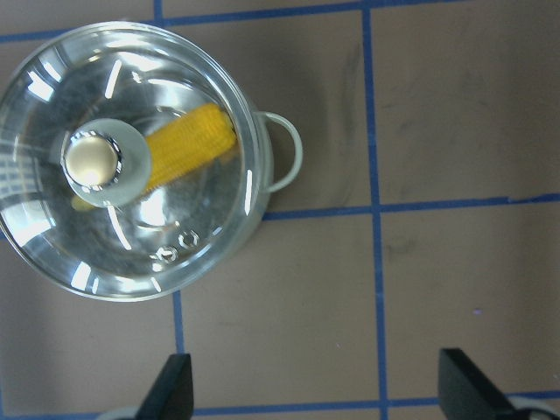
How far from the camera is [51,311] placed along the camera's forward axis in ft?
1.609

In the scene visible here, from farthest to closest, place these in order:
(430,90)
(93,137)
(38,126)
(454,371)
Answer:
1. (430,90)
2. (38,126)
3. (93,137)
4. (454,371)

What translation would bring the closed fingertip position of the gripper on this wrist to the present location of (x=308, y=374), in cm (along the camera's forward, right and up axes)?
(31.6, 1.6, -13.6)

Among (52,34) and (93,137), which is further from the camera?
(52,34)

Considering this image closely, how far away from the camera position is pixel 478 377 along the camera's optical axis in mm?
122

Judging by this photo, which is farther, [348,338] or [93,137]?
[348,338]

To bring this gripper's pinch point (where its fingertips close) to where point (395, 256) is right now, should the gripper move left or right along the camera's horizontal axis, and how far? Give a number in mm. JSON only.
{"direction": "right", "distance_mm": 116}

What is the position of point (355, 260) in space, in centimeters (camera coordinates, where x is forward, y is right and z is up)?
(47.0, 8.2, -6.2)

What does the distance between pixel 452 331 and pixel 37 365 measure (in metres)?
0.501

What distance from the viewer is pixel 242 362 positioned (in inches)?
18.88

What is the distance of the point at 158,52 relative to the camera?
1.151 ft

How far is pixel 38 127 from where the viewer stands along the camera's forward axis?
35.7 cm

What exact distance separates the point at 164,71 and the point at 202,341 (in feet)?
1.005

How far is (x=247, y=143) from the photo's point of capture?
360 millimetres

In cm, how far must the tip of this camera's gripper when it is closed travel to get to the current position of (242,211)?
22.1

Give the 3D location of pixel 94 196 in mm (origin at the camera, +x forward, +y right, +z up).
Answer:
(303, -143, 8)

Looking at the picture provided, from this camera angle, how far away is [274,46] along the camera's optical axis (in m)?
0.468

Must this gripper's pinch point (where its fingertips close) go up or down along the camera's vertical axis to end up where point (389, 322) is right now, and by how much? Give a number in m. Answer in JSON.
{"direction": "down", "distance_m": 0.074}

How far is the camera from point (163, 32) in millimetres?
340

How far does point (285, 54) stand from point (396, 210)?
221mm

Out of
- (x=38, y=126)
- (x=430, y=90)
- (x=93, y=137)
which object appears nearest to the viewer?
(x=93, y=137)

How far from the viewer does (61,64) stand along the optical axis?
34.9 centimetres

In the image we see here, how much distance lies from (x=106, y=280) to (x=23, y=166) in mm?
123

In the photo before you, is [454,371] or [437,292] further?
[437,292]

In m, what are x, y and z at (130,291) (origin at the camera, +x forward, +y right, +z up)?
(0.374, -0.143, -0.078)

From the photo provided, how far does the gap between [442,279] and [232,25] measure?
0.381 meters

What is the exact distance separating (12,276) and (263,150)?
0.368 metres
